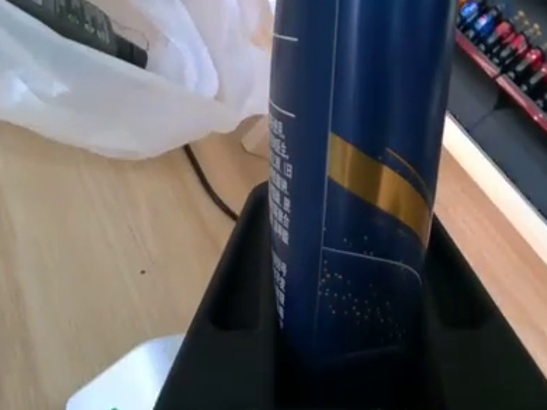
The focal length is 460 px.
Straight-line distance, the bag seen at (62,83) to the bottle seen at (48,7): 4.3 in.
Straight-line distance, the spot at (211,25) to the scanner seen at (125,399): 12.5 in.
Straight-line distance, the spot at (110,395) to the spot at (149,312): 4.3 in.
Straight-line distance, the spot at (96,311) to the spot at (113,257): 1.7 in.
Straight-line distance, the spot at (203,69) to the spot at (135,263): 7.1 in.
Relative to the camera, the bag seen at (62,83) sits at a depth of 10.6 in.
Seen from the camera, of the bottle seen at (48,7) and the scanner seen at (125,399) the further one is the bottle.
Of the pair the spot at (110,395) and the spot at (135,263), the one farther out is the spot at (135,263).
